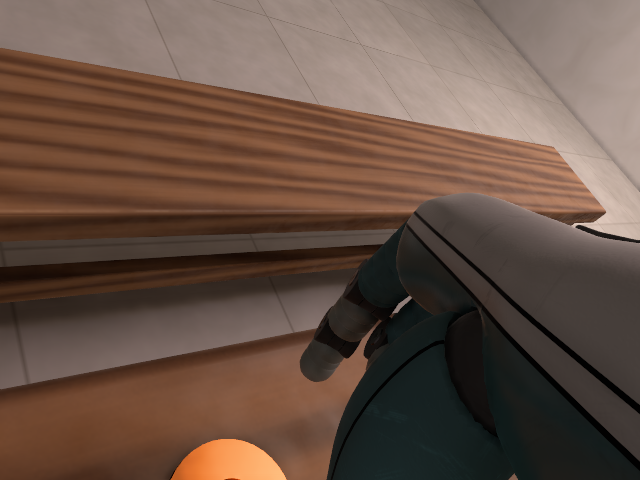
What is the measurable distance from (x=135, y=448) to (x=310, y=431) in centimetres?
8.3

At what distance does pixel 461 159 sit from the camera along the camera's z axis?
4.501 feet

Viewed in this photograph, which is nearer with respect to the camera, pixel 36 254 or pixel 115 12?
pixel 36 254

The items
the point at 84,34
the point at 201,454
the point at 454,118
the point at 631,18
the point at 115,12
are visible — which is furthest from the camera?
the point at 631,18

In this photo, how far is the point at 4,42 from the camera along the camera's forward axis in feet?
4.608

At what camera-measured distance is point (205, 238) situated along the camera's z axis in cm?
136.6

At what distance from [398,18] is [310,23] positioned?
103.3 cm

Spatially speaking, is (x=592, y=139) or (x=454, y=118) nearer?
(x=454, y=118)

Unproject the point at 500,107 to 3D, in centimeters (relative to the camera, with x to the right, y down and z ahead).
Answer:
(114.9, -84.4, 339.1)

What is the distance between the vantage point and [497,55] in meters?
4.168

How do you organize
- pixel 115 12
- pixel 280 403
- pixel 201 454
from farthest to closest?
pixel 115 12, pixel 280 403, pixel 201 454

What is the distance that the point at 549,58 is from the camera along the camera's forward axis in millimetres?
4437

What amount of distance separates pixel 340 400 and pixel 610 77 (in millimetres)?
4613

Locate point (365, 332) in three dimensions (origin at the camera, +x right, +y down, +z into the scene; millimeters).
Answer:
(16, 33, 187)

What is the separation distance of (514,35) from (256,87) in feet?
11.649

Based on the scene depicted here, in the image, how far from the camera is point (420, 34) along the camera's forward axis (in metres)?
3.419

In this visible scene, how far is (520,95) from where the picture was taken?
382.0cm

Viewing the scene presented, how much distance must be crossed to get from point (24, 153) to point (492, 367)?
0.711 m

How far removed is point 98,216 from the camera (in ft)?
2.194

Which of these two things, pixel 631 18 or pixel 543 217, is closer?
pixel 543 217

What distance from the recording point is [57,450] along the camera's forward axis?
19.3 centimetres

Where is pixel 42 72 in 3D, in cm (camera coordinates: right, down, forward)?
(-39.5, -23.9, 75.8)
